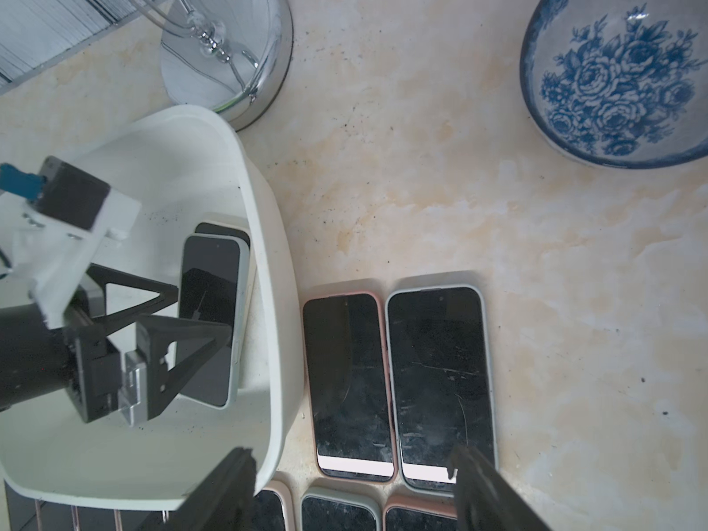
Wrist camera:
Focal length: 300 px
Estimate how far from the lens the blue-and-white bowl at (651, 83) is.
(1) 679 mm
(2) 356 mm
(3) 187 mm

3

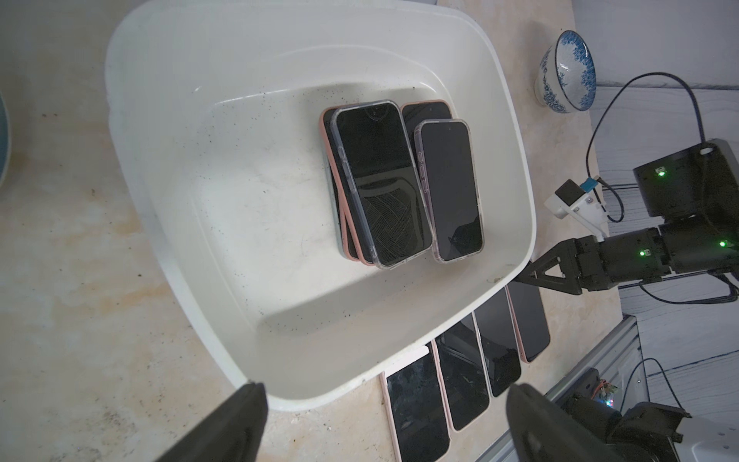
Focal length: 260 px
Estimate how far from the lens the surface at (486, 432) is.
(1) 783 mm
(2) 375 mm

2

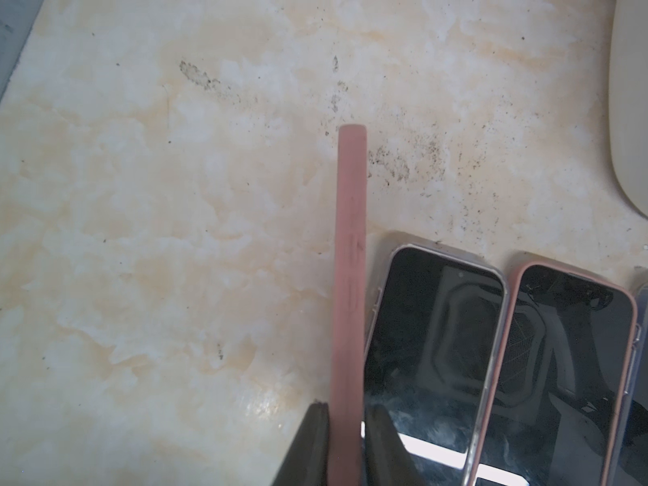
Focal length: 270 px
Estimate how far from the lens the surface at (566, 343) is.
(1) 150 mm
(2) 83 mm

1

